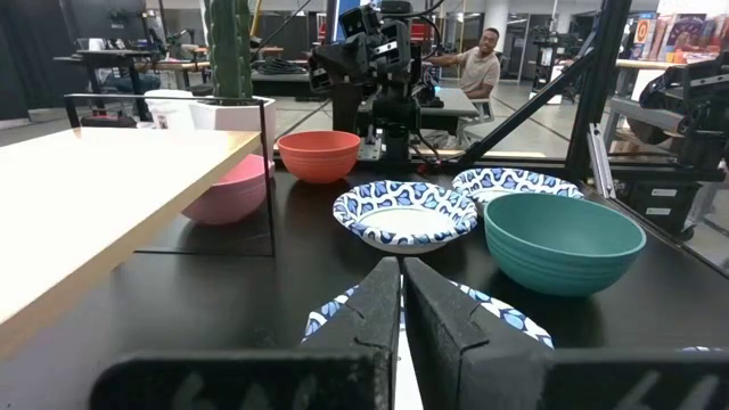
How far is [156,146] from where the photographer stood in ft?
1.083

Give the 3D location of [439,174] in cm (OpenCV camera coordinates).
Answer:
(14.1, -6.7, 73.3)

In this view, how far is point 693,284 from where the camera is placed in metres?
0.406

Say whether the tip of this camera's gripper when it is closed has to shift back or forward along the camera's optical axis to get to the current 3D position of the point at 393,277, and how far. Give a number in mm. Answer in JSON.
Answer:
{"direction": "back", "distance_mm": 21}

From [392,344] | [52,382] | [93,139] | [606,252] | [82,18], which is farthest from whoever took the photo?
[82,18]

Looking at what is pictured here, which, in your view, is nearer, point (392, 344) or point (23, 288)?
point (392, 344)

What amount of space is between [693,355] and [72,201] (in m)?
0.278

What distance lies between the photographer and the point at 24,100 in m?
4.160

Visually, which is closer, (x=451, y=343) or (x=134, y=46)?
(x=451, y=343)

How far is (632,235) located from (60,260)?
441mm

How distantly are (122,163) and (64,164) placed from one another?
0.132ft

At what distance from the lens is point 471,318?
6.8 cm

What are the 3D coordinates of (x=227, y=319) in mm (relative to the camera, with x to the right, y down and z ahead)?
(-132, 104, 346)

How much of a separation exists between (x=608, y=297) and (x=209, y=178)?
1.319 ft

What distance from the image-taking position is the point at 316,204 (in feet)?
1.939

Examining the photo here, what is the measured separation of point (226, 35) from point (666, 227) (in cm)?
93.2

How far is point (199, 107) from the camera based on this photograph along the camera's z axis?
616mm

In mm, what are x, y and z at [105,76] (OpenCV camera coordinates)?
(-2991, -1504, 4159)

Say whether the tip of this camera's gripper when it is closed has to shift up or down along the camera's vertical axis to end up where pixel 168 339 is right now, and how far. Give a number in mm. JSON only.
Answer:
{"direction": "down", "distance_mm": 96}

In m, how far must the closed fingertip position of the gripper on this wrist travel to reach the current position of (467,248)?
0.378

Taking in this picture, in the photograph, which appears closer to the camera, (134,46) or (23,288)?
(23,288)

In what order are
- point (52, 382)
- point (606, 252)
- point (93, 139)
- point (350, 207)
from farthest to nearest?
point (350, 207), point (606, 252), point (93, 139), point (52, 382)

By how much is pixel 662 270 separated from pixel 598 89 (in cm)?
39.1

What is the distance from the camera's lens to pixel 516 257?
348 millimetres

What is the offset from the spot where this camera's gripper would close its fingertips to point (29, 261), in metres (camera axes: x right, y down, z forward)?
(-0.159, 0.004, 0.051)

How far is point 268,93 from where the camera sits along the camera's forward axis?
1.213 metres

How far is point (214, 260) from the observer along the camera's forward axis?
438 mm
